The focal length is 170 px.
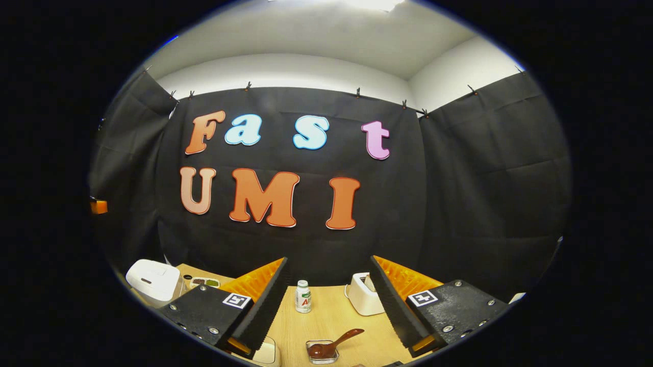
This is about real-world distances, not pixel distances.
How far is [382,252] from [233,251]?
2.863 ft

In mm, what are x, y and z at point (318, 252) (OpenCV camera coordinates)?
(-47, 401, 829)

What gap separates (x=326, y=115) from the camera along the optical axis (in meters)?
0.934

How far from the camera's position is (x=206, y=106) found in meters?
0.836

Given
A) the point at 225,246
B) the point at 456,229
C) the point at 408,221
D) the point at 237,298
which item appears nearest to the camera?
the point at 237,298

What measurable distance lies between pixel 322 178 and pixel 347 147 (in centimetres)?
25.4

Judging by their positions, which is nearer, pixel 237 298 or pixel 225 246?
pixel 237 298

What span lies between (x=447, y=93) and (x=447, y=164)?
3.649 feet

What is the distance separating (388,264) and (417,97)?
232.7 cm

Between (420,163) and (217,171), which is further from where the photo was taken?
(420,163)

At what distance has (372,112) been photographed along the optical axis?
39.22 inches

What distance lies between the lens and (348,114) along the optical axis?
0.959 metres

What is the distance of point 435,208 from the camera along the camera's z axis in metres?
0.880

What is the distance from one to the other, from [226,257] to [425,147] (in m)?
1.596

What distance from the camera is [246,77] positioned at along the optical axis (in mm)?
992

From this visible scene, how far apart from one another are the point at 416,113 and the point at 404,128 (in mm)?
328

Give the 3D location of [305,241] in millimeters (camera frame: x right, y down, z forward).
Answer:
(-114, 328, 826)

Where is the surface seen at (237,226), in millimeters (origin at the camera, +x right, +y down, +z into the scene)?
(-492, 241, 784)

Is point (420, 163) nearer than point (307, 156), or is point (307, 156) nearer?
point (307, 156)

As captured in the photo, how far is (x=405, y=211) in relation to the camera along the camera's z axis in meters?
0.930

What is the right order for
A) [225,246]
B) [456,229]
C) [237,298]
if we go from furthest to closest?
1. [225,246]
2. [456,229]
3. [237,298]

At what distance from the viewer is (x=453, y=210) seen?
74.3 cm

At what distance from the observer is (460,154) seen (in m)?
0.748
